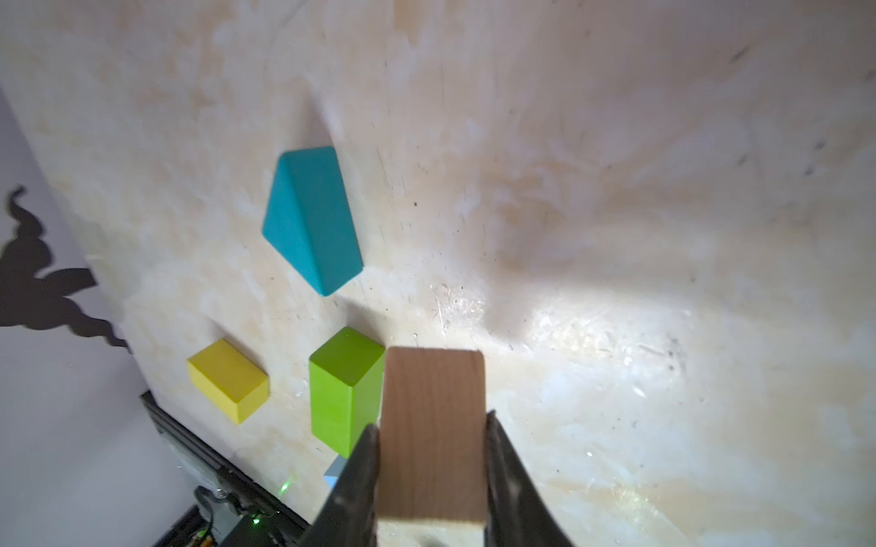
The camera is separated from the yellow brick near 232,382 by 9.6 in.
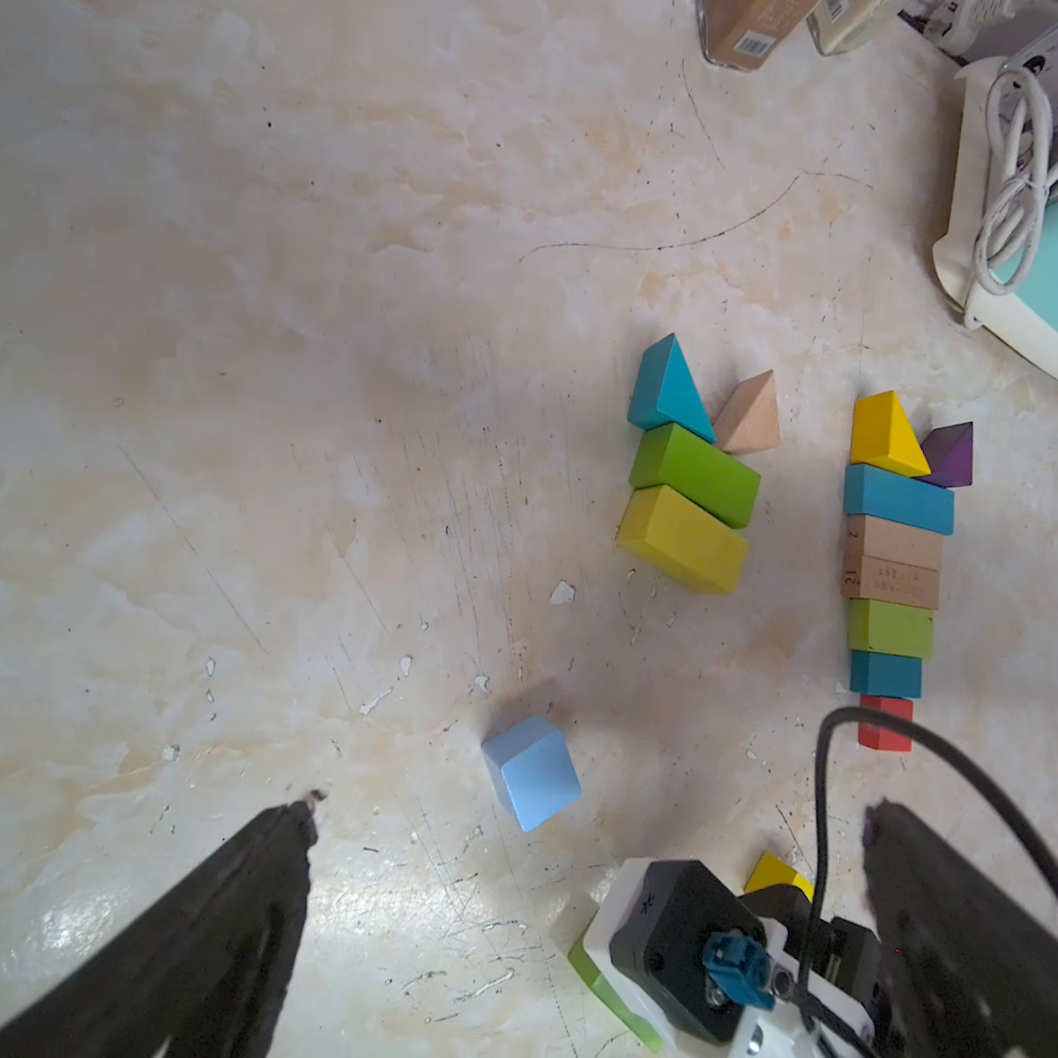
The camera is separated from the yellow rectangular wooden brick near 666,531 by 11.4 in.
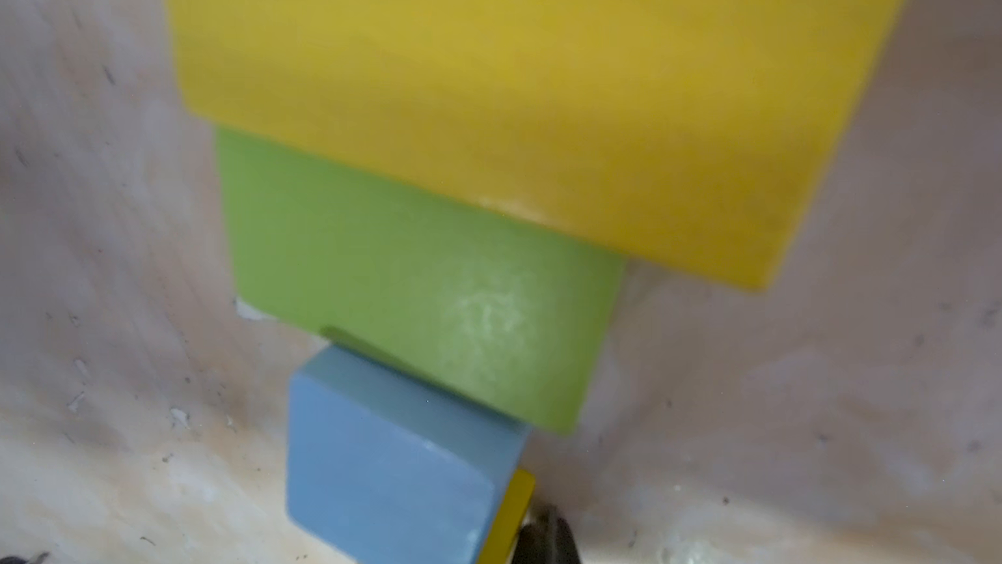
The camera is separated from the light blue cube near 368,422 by 2.2 in.
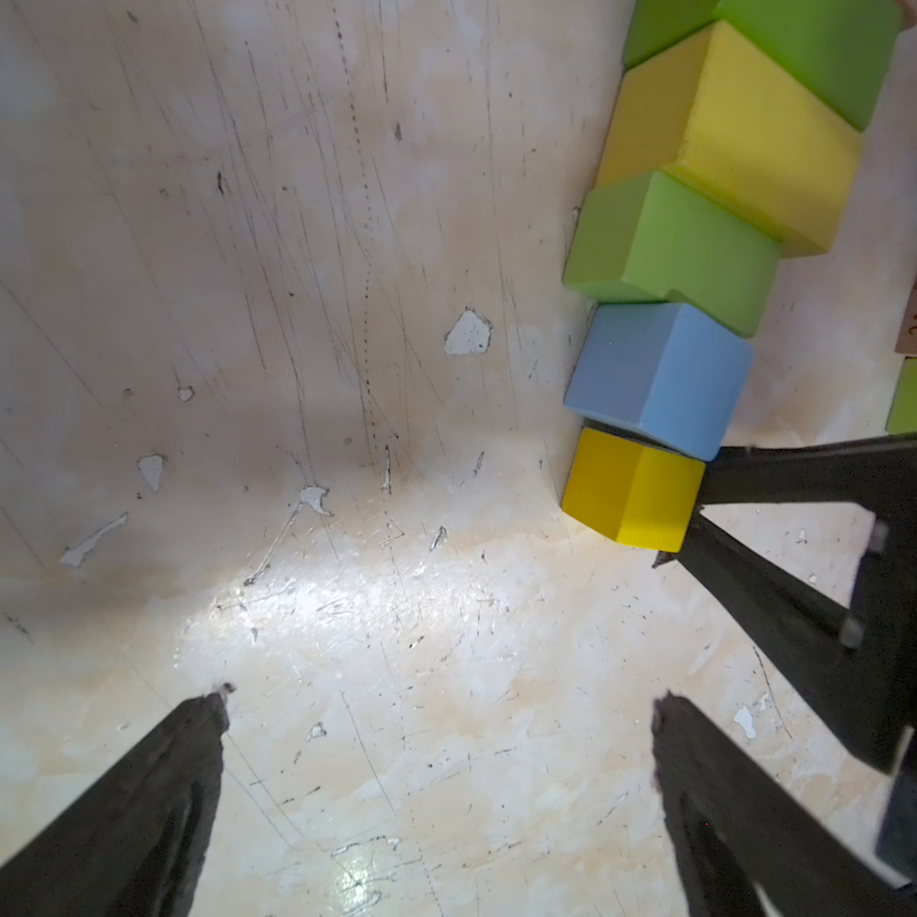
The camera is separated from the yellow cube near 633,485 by 5.3 in.
